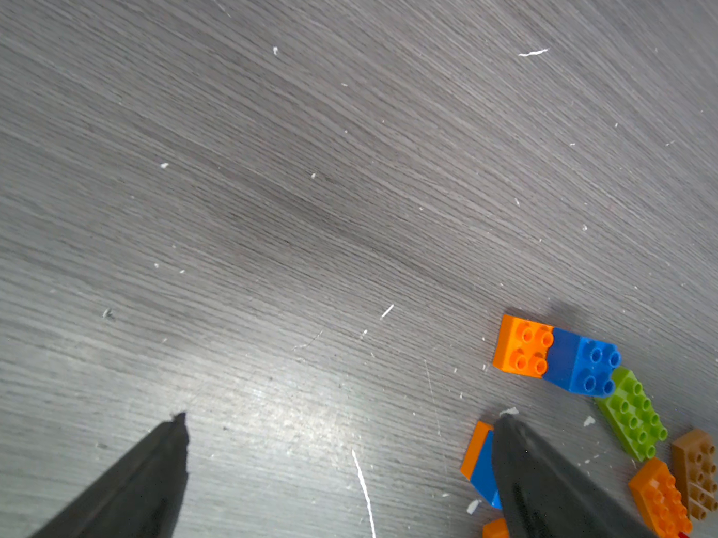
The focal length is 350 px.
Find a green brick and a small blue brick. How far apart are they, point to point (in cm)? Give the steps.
Green brick: pixel (626, 407), depth ≈ 24.2 cm
Small blue brick: pixel (581, 360), depth ≈ 20.3 cm
Gap across the image ≈ 7.4 cm
Depth gap = 24.2 - 20.3 = 3.9 cm
Distance = √(gap across the image² + depth gap²) = √(7.4² + 3.9²) = 8.4 cm
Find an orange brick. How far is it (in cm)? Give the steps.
Pixel: (523, 338)
Edge pixels: (517, 373), (529, 321)
Size in pixels = √((529 - 517)² + (373 - 321)²) = 53 px
Physical size ≈ 3.1 cm
Distance = focal length × physical size / size in pixels = 350 × 3.1 / 53 = 20.5 cm
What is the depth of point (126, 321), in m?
0.152
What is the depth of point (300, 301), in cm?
17.7
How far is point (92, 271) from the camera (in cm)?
14.7
